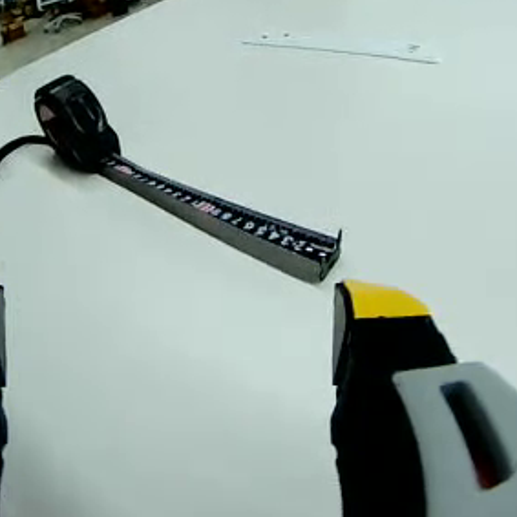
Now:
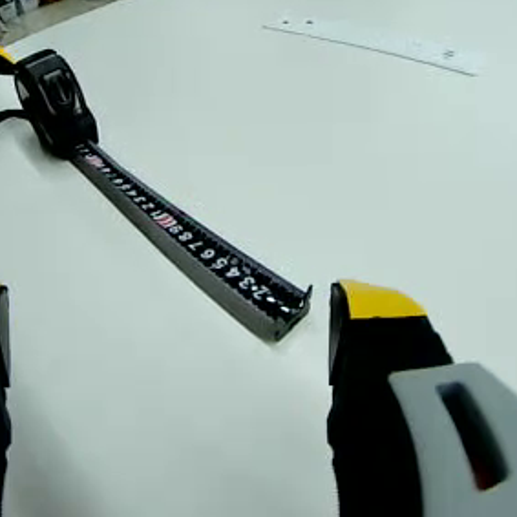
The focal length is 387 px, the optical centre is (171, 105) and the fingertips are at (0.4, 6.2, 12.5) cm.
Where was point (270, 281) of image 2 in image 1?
[305, 236]
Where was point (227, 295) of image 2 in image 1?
[275, 254]
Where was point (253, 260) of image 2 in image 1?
[288, 223]
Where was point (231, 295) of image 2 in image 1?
[278, 252]
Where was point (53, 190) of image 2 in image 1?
[87, 201]
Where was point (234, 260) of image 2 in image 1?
[272, 226]
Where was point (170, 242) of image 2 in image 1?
[216, 222]
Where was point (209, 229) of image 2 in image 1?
[243, 206]
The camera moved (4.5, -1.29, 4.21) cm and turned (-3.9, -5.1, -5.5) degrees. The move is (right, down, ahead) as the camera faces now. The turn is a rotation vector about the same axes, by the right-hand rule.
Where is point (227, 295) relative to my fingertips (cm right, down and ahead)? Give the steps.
Same point in image 1: (275, 254)
Lens distortion: large, but it mostly cancels out here
Without the rotation = (275, 254) rotated by (3.9, 5.1, 5.5) degrees = (296, 239)
Parallax in x = 296 − 227 = 69 px
Pixels from centre = 296 − 171 = 125 px
Depth = (focal length × move right − pixels from centre × move ahead) ÷ parallax = (387 × 4.5 − 125 × 4.21) ÷ 69 = (1741.5 − 526.25) ÷ 69 = 1215.25 ÷ 69 = 17.6 cm
Right of the camera ≈ 2.8 cm
Down from the camera ≈ 9.5 cm
From the fingertips = (right, down, depth) − fingertips = (2.8, 9.5, 17.6) − (0.4, 6.2, 12.5) = (2.4, 3.3, 5.1) cm
Would the fingertips close on that exact spot? no
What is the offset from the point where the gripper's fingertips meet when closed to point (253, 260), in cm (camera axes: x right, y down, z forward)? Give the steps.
Same point in image 1: (288, 223)
Lens distortion: large, but it mostly cancels out here
Without the rotation = (288, 223) rotated by (3.9, 5.1, 5.5) degrees = (313, 210)
Parallax in x = 313 − 253 = 60 px
Pixels from centre = 313 − 171 = 142 px
Depth = (focal length × move right − pixels from centre × move ahead) ÷ parallax = (387 × 4.5 − 142 × 4.21) ÷ 60 = (1741.5 − 597.82) ÷ 60 = 1143.68 ÷ 60 = 19.1 cm
Right of the camera ≈ 4.3 cm
Down from the camera ≈ 8.2 cm
From the fingertips = (right, down, depth) − fingertips = (4.3, 8.2, 19.1) − (0.4, 6.2, 12.5) = (3.9, 2.0, 6.6) cm
Would the fingertips close on that exact spot? no
